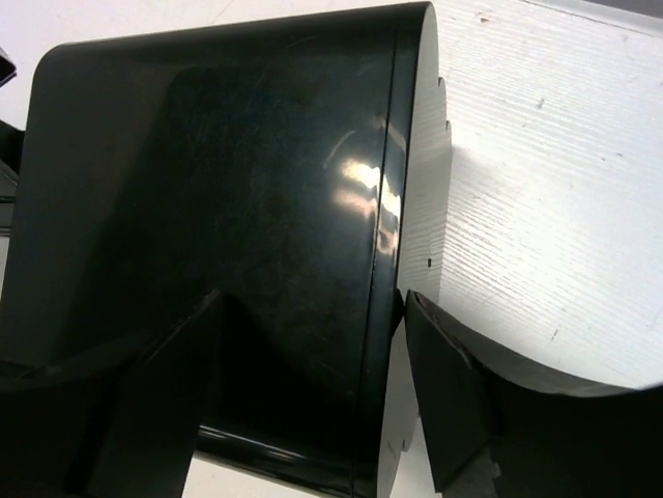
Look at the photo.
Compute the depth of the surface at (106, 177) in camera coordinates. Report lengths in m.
0.173
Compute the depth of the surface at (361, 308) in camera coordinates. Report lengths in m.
0.126
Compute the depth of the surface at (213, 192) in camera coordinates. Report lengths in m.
0.149
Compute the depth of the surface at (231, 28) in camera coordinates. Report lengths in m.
0.165
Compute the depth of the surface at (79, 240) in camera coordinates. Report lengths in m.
0.175
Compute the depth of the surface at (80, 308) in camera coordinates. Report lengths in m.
0.171
